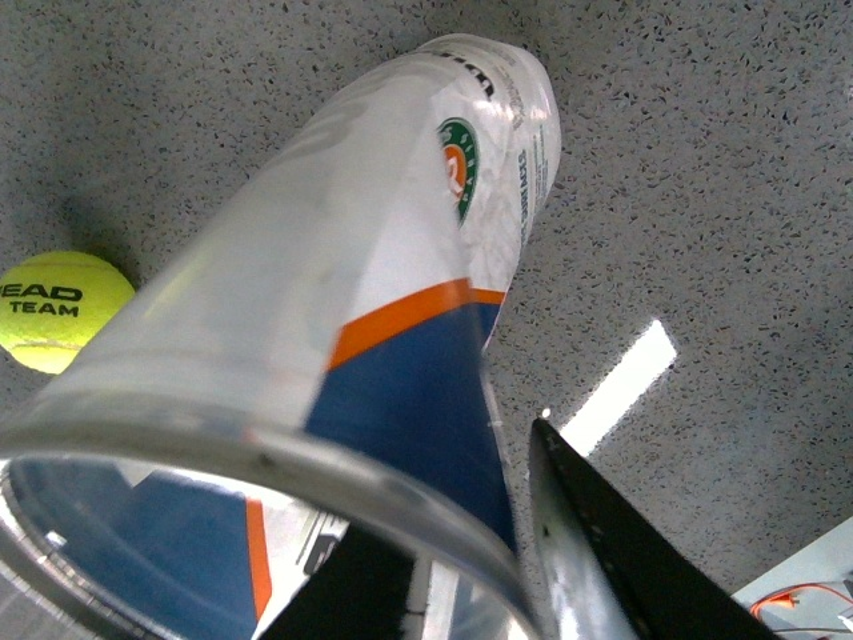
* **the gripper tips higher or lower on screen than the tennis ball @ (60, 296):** lower
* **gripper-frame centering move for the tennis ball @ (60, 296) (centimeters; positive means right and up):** [-19.0, -4.8]
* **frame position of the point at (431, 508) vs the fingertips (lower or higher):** lower
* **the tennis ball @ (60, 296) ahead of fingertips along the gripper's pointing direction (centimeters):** 15.8
